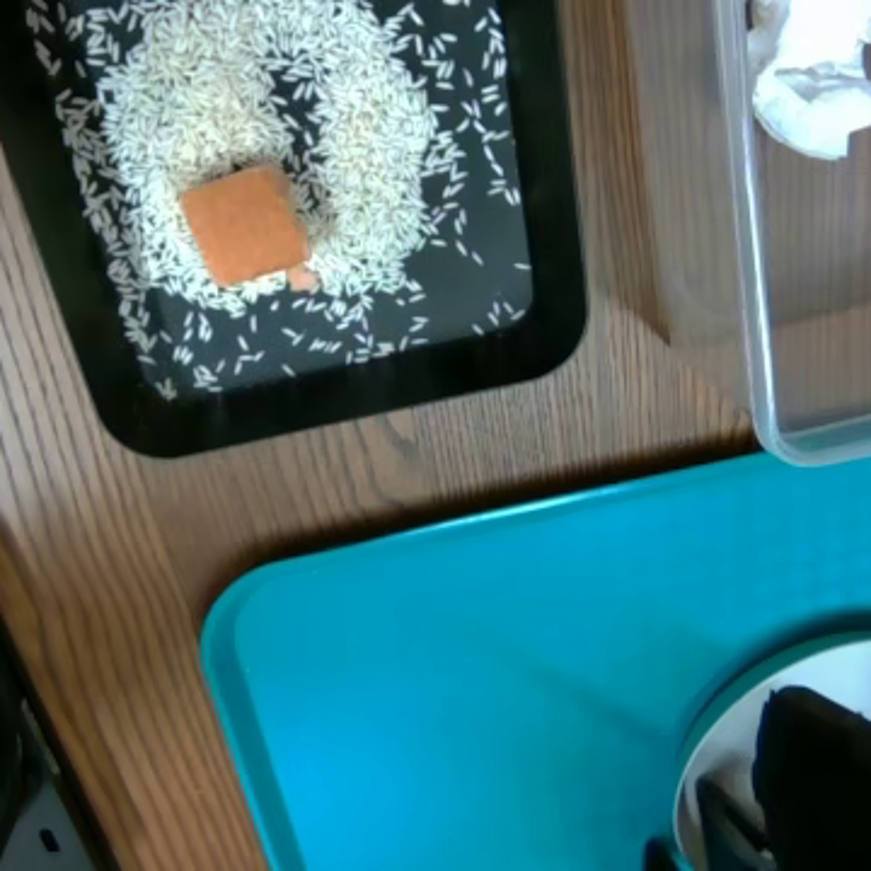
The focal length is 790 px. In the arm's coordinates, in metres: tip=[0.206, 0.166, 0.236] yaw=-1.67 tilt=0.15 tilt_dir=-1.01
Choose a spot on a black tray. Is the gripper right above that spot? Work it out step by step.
Black tray: at (204, 422)
Going straight down, the gripper lands at: (317, 309)
Offset right in the image ≈ -0.047 m
Offset up in the image ≈ -0.045 m
Image right, in the arm's axes = (cos(yaw), sin(yaw)) = (cos(-1.67), sin(-1.67)) = (-0.099, -0.995)
Image up, in the arm's axes = (-sin(yaw), cos(yaw)) = (0.995, -0.099)
Move = offset right × image right + offset up × image up = -0.047 × (-0.099, -0.995) + (-0.045) × (0.995, -0.099) = (-0.040, 0.051) m
New position = tip + move = (0.206, 0.166) + (-0.040, 0.051) = (0.166, 0.217) m
Length of the move = √((-0.040)² + 0.051²) = 0.065 m
Lined up (within 0.02 m)? 0.065 ≥ 0.02, so no
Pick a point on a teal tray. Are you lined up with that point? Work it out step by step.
Teal tray: at (468, 666)
Going straight down, the gripper lands at: (317, 309)
Offset right in the image ≈ 0.071 m
Offset up in the image ≈ -0.181 m
Image right, in the arm's axes = (cos(yaw), sin(yaw)) = (cos(-1.67), sin(-1.67)) = (-0.099, -0.995)
Image up, in the arm's axes = (-sin(yaw), cos(yaw)) = (0.995, -0.099)
Move = offset right × image right + offset up × image up = 0.071 × (-0.099, -0.995) + (-0.181) × (0.995, -0.099) = (-0.187, -0.053) m
New position = tip + move = (0.206, 0.166) + (-0.187, -0.053) = (0.019, 0.113) m
Length of the move = √((-0.187)² + (-0.053)²) = 0.194 m
Lined up (within 0.02 m)? 0.194 ≥ 0.02, so no
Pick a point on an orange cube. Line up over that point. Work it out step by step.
Orange cube: at (243, 218)
Going straight down, the gripper lands at: (317, 309)
Offset right in the image ≈ -0.026 m
Offset up in the image ≈ 0.039 m
Image right, in the arm's axes = (cos(yaw), sin(yaw)) = (cos(-1.67), sin(-1.67)) = (-0.099, -0.995)
Image up, in the arm's axes = (-sin(yaw), cos(yaw)) = (0.995, -0.099)
Move = offset right × image right + offset up × image up = -0.026 × (-0.099, -0.995) + 0.039 × (0.995, -0.099) = (0.041, 0.022) m
New position = tip + move = (0.206, 0.166) + (0.041, 0.022) = (0.247, 0.188) m
Length of the move = √(0.041² + 0.022²) = 0.047 m
Lined up to begin with (within 0.02 m)? 0.047 ≥ 0.02, so no
